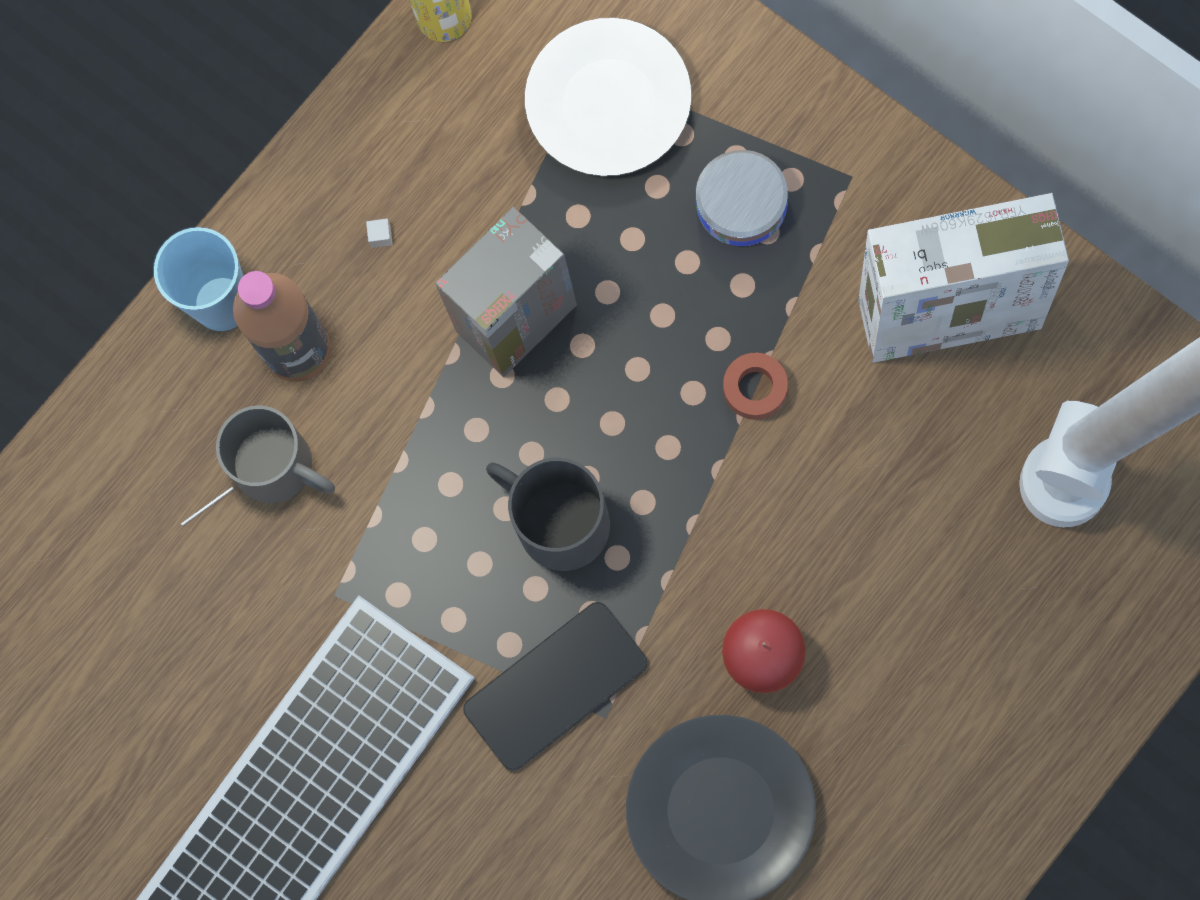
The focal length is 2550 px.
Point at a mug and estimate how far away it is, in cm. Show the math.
Position in the image: (267, 455)
Edge pixels: (233, 414), (293, 494)
Size in the image = √((293 − 233)² + (494 − 414)²) = 100 px
Actual size ≈ 9.2 cm
Distance from the camera = focal length × actual size / size in the image = 2550 × 9.2 / 100 = 234.6 cm
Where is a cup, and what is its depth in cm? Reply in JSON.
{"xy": [200, 276], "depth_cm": 238.2}
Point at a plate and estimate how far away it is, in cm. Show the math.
Position in the image: (720, 809)
Edge pixels: (626, 807), (815, 807)
Size in the image = 815 − 626 = 189 px
Actual size ≈ 16.7 cm
Distance from the camera = focal length × actual size / size in the image = 2550 × 16.7 / 189 = 225.3 cm
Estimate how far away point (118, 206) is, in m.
3.37
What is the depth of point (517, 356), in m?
2.35
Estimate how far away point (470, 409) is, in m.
2.36
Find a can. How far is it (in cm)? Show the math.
Position in the image: (741, 197)
Edge pixels: (742, 150), (742, 245)
Size in the image = 245 − 150 = 95 px
Actual size ≈ 8.9 cm
Distance from the camera = focal length × actual size / size in the image = 2550 × 8.9 / 95 = 238.9 cm
